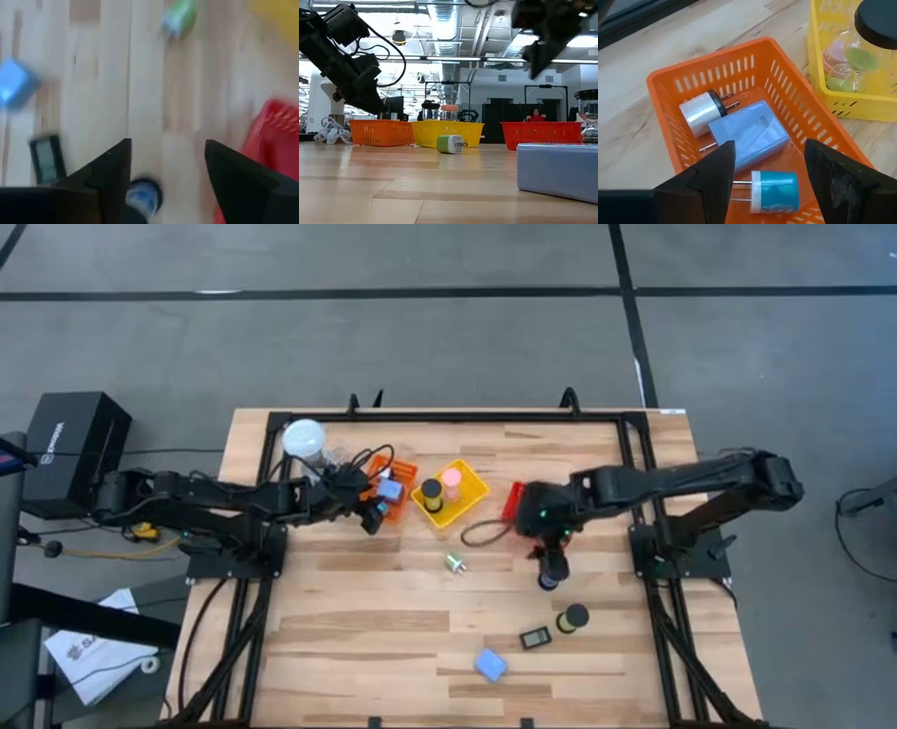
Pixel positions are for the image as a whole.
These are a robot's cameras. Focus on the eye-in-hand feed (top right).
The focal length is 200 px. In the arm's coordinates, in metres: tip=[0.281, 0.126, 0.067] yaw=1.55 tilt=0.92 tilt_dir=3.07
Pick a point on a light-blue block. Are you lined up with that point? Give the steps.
Light-blue block: at (747, 134)
Where the gripper would land if lowered vertically: (764, 173)
Gap right in the image ≈ -0.013 m
Gap up in the image ≈ 0.032 m
Image right, in the arm's axes = (cos(yaw), sin(yaw)) = (cos(1.55), sin(1.55)) = (0.021, 1.000)
Image up, in the arm's axes = (-sin(yaw), cos(yaw)) = (-1.000, 0.021)
Move = gap right × image right + gap up × image up = -0.013 × (0.021, 1.000) + 0.032 × (-1.000, 0.021) = (-0.032, -0.012) m
Goal = tip + move = (0.281, 0.126) + (-0.032, -0.012) = (0.249, 0.114) m
Length of the move = √((-0.032)² + (-0.012)²) = 0.034 m
Lined up (within 0.02 m)? 0.034 ≥ 0.02, so no
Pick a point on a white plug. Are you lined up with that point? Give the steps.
White plug: at (699, 112)
Where the gripper would land if lowered vertically: (764, 173)
Gap right in the image ≈ -0.053 m
Gap up in the image ≈ 0.051 m
Image right, in the arm's axes = (cos(yaw), sin(yaw)) = (cos(1.55), sin(1.55)) = (0.021, 1.000)
Image up, in the arm's axes = (-sin(yaw), cos(yaw)) = (-1.000, 0.021)
Move = gap right × image right + gap up × image up = -0.053 × (0.021, 1.000) + 0.051 × (-1.000, 0.021) = (-0.052, -0.052) m
Goal = tip + move = (0.281, 0.126) + (-0.052, -0.052) = (0.229, 0.074) m
Length of the move = √((-0.052)² + (-0.052)²) = 0.074 m
Lined up (within 0.02 m)? 0.074 ≥ 0.02, so no
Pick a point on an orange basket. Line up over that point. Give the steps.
Orange basket: at (677, 74)
Where the gripper would land if lowered vertically: (764, 173)
Gap right in the image ≈ -0.071 m
Gap up in the image ≈ 0.074 m
Image right, in the arm's axes = (cos(yaw), sin(yaw)) = (cos(1.55), sin(1.55)) = (0.021, 1.000)
Image up, in the arm's axes = (-sin(yaw), cos(yaw)) = (-1.000, 0.021)
Move = gap right × image right + gap up × image up = -0.071 × (0.021, 1.000) + 0.074 × (-1.000, 0.021) = (-0.075, -0.069) m
Goal = tip + move = (0.281, 0.126) + (-0.075, -0.069) = (0.206, 0.057) m
Length of the move = √((-0.075)² + (-0.069)²) = 0.102 m
Lined up before the move (within 0.02 m)? 0.102 ≥ 0.02, so no
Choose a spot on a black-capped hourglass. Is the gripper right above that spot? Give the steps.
Black-capped hourglass: at (877, 43)
Where the gripper would land if lowered vertically: (764, 173)
Gap right in the image ≈ 0.072 m
Gap up in the image ≈ 0.069 m
Image right, in the arm's axes = (cos(yaw), sin(yaw)) = (cos(1.55), sin(1.55)) = (0.021, 1.000)
Image up, in the arm's axes = (-sin(yaw), cos(yaw)) = (-1.000, 0.021)
Move = gap right × image right + gap up × image up = 0.072 × (0.021, 1.000) + 0.069 × (-1.000, 0.021) = (-0.067, 0.073) m
Goal = tip + move = (0.281, 0.126) + (-0.067, 0.073) = (0.214, 0.199) m
Length of the move = √((-0.067)² + 0.073²) = 0.099 m
Lined up (within 0.02 m)? 0.099 ≥ 0.02, so no
